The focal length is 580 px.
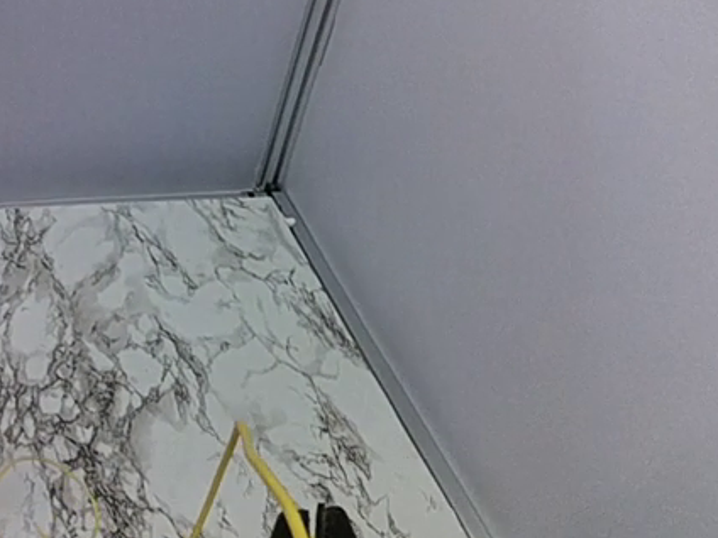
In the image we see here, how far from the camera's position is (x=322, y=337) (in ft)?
2.156

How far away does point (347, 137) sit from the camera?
71.0 cm

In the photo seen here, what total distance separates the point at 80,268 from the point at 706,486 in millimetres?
637

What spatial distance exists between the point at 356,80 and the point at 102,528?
21.89 inches

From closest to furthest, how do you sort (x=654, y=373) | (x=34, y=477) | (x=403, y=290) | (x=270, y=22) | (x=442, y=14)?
1. (x=654, y=373)
2. (x=34, y=477)
3. (x=442, y=14)
4. (x=403, y=290)
5. (x=270, y=22)

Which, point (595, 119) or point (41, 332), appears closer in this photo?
point (595, 119)

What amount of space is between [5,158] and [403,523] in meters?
0.639

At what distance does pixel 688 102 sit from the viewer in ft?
1.148

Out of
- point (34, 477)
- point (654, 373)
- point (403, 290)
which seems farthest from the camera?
point (403, 290)

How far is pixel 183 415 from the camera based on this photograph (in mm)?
520

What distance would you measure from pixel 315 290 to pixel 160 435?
281 mm

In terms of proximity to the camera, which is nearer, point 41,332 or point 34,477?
point 34,477

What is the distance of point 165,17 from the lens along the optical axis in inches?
24.97

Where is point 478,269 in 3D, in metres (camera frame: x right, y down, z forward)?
(0.112, 0.001, 0.544)

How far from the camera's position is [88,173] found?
2.387 ft

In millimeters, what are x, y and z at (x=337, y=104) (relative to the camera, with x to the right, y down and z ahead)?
(-25, -209, 723)

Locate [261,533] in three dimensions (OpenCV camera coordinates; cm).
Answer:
(-7.9, 22.7, 46.0)

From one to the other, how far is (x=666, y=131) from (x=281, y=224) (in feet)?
1.734

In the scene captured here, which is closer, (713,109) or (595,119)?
(713,109)

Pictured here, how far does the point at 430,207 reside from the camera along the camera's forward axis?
59.2 centimetres

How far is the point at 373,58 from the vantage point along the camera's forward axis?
650 millimetres

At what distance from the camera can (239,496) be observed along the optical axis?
1.574 ft

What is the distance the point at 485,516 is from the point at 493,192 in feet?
1.055
